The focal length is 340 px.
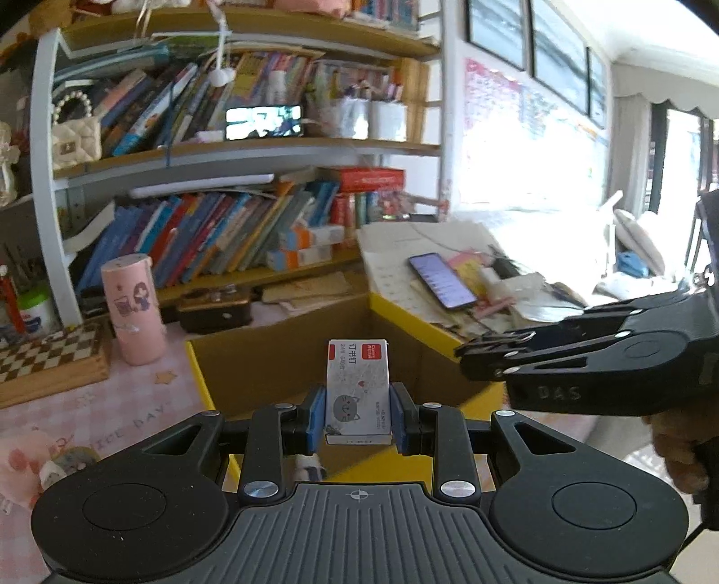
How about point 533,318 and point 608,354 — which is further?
point 533,318

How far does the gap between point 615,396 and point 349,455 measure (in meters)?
0.287

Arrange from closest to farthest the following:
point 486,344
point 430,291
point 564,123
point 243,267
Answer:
point 486,344
point 430,291
point 243,267
point 564,123

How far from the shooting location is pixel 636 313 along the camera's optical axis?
144 millimetres

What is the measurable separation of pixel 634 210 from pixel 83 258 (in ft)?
13.641

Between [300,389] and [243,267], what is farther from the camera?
[243,267]

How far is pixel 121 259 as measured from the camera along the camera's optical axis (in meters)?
0.428

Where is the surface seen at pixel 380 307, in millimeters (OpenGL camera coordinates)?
(23, 2, -418)

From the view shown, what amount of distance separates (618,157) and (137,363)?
3.998m

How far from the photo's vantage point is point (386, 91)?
2.234ft

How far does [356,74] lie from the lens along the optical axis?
26.42 inches

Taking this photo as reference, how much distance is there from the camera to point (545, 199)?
69.94 inches

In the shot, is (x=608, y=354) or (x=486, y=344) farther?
(x=486, y=344)

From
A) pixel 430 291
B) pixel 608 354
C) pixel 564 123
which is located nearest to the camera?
pixel 608 354

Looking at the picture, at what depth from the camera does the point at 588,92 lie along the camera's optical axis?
1781 millimetres

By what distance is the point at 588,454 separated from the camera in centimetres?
6.1

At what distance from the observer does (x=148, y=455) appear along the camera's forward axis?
63 mm

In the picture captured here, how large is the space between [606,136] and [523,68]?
183.6 centimetres

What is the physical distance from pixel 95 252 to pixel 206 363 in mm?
453

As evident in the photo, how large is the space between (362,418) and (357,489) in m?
0.080

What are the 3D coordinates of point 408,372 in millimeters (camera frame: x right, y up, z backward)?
(56, -76, -400)

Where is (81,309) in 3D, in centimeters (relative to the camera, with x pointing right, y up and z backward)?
(-54.6, 0.0, -48.6)

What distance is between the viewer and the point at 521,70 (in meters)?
1.270
